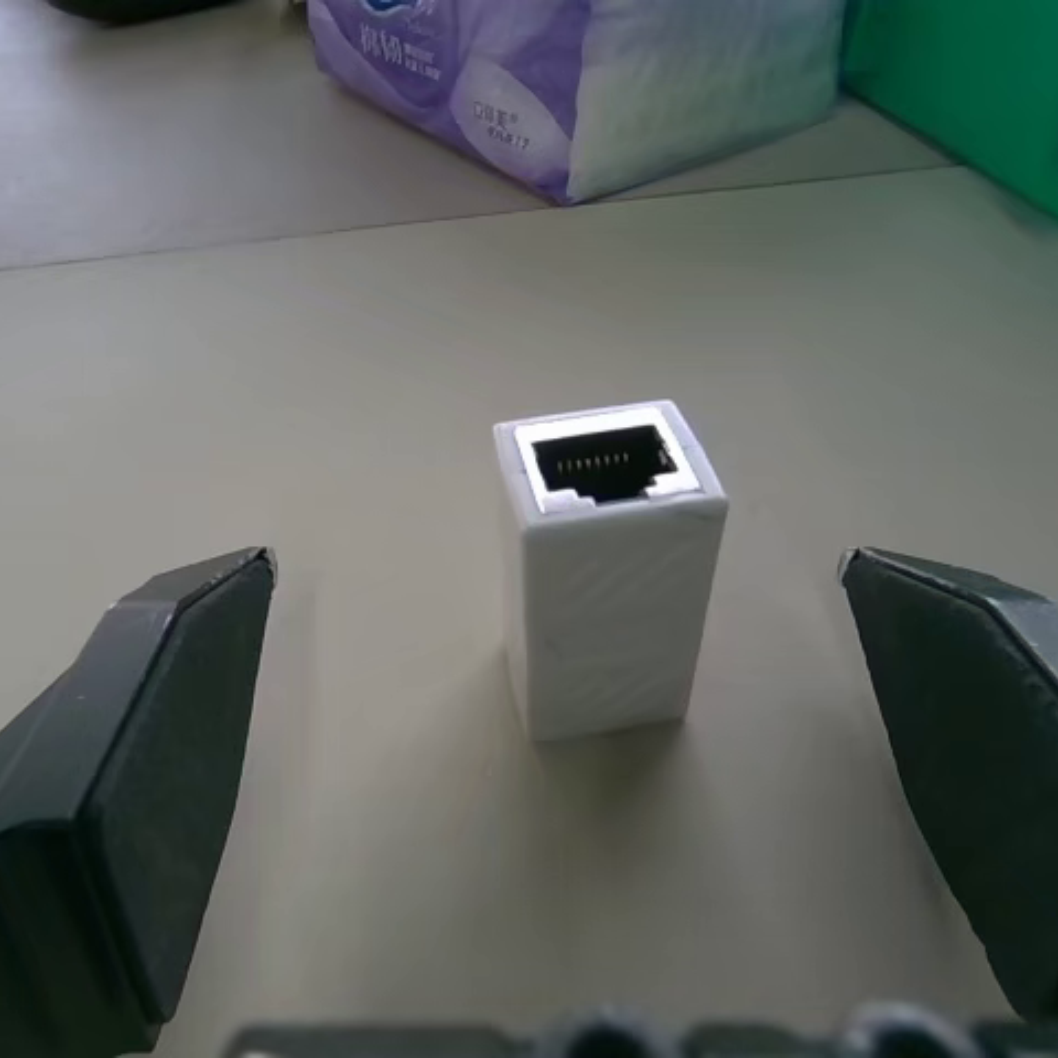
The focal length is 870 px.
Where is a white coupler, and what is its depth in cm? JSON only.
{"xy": [607, 563], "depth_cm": 8.7}
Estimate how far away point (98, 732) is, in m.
0.064
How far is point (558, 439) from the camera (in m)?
0.090
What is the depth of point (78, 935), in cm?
6.2
